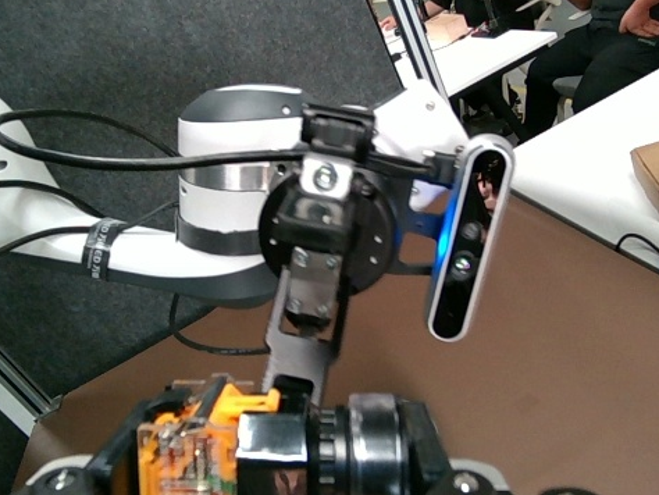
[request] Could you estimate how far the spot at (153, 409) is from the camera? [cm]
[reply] approx. 14.6 cm
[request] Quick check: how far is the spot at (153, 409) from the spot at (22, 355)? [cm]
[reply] approx. 132.5 cm
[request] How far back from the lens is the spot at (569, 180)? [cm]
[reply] approx. 110.6 cm
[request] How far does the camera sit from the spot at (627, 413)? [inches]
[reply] approx. 25.8 in
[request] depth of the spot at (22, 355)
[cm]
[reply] approx. 126.4 cm
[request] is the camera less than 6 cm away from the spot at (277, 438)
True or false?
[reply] false
